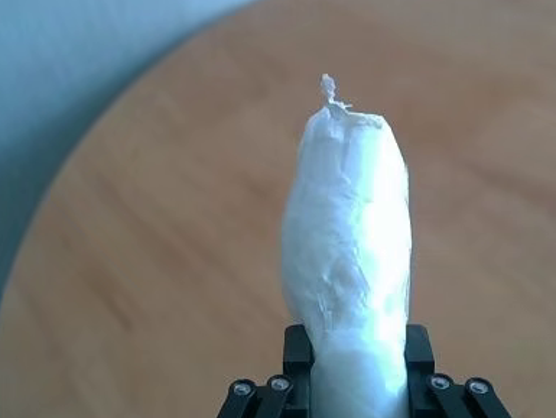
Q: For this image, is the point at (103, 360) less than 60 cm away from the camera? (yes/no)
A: Yes.
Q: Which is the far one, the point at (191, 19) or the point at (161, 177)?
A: The point at (191, 19), I'd say.
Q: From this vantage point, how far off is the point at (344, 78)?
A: Looks like 39.3 cm.
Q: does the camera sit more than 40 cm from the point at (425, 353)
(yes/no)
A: No.
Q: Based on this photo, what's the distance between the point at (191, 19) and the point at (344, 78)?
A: 16.3 cm or so.
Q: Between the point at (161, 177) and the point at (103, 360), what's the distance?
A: Estimated: 12.3 cm.
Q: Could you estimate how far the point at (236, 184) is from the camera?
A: 34.7 cm.
